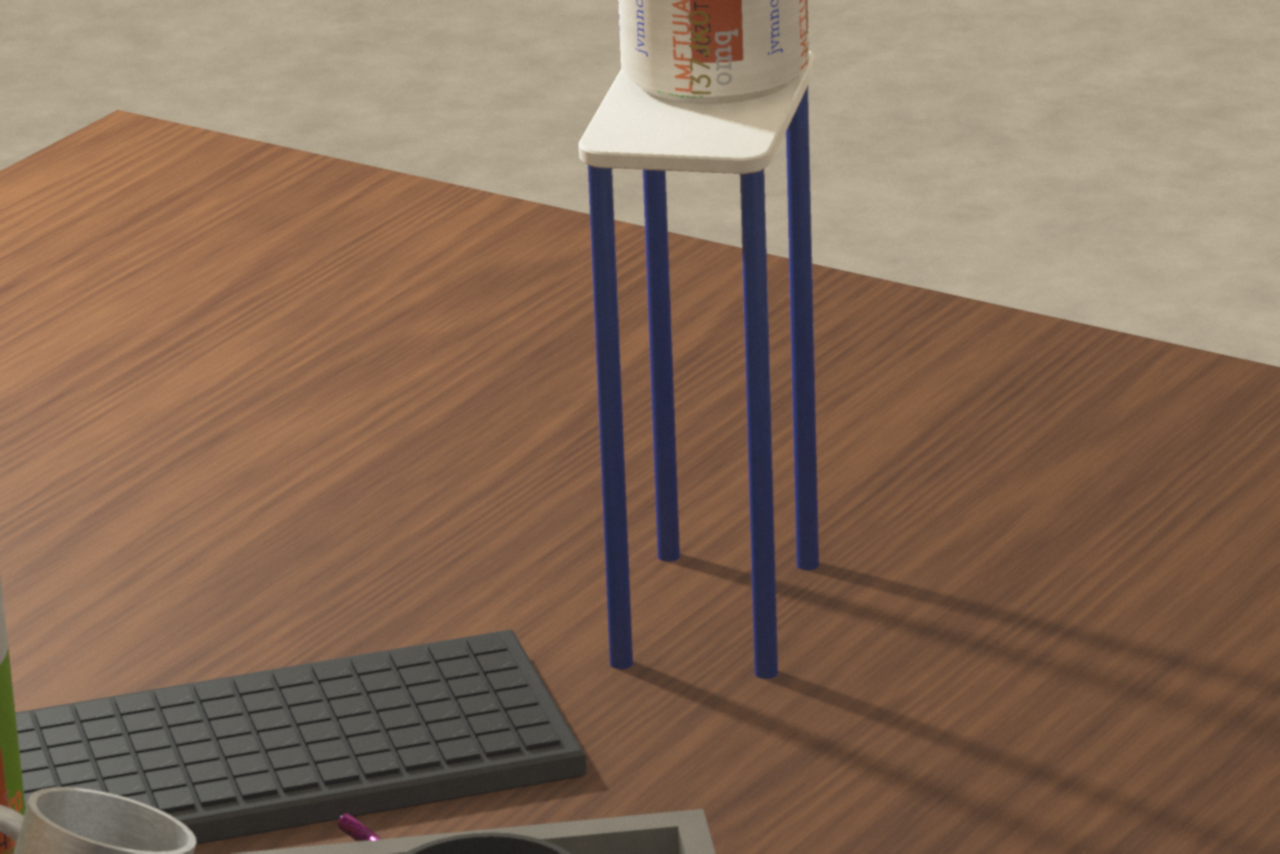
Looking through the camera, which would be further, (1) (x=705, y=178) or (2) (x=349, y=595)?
(1) (x=705, y=178)

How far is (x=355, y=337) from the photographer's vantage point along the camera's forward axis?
262.7 centimetres

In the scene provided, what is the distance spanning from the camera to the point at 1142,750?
7.135 ft

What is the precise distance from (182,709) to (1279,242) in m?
2.720

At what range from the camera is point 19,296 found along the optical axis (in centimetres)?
269.6

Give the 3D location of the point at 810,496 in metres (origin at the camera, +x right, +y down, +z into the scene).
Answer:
(0.084, 0.034, 2.334)

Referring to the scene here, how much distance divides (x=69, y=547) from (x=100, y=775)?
0.872 feet

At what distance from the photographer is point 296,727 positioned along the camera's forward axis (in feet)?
7.202

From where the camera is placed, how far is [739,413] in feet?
8.266

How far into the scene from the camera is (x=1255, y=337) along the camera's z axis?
4563 mm

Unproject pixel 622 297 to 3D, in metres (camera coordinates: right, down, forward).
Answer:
(-0.010, -0.073, 2.663)

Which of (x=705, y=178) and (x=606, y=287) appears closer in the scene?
(x=606, y=287)

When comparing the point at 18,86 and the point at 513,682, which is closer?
the point at 513,682

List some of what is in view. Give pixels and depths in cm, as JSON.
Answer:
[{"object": "keyboard", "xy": [313, 738], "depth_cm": 217.9}]

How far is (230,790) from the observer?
213.8cm

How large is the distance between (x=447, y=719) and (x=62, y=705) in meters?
0.185

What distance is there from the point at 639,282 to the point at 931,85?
2552mm

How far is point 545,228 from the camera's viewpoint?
2758 millimetres
